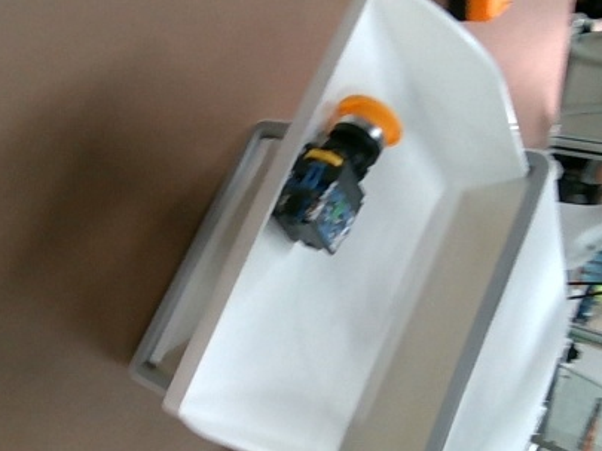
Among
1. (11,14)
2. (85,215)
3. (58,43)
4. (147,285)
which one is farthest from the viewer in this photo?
(147,285)

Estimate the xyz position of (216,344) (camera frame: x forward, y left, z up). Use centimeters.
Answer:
(28.2, 4.2, -6.0)

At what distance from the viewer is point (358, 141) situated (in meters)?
0.309

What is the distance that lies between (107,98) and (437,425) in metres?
0.340

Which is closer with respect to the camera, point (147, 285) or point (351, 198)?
point (351, 198)

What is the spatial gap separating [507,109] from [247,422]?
0.267m

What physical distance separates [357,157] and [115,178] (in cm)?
24.1

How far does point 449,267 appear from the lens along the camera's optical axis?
0.459 m

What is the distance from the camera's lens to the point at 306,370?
0.370 m

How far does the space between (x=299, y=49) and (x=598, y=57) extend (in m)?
1.658

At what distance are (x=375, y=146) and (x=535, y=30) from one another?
1077mm

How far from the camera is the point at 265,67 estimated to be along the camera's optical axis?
1.924ft

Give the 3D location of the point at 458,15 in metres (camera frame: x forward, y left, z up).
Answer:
(0.875, -0.225, 0.302)

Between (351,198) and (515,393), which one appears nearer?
(351,198)

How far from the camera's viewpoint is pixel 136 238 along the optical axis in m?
0.498

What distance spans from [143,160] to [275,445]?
0.878 ft

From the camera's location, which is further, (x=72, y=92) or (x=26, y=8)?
(x=72, y=92)

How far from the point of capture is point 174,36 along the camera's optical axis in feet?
1.592

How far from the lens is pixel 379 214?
41.6 cm

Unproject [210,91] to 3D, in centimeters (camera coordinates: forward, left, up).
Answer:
(53.3, 8.4, 12.3)

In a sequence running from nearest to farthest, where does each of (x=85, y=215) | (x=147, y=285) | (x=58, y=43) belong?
(x=58, y=43), (x=85, y=215), (x=147, y=285)

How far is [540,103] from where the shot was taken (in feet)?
4.546

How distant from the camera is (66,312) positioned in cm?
45.3
